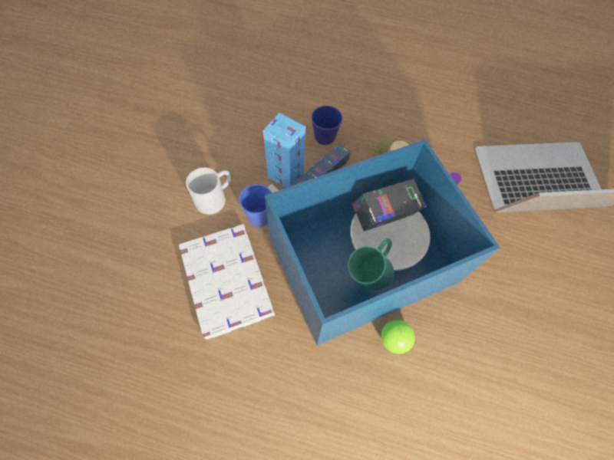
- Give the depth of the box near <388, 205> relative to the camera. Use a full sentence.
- The distance from the camera to the box near <388, 205> is 92.9cm.
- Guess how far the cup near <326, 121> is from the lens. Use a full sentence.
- Relative to the camera, the cup near <326, 121> sits at a depth of 119.9cm.
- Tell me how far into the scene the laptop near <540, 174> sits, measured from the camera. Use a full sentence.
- The distance from the camera to the laptop near <540, 174> is 115.8cm.
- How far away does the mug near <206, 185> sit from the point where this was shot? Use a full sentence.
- The depth of the mug near <206, 185> is 110.2cm.
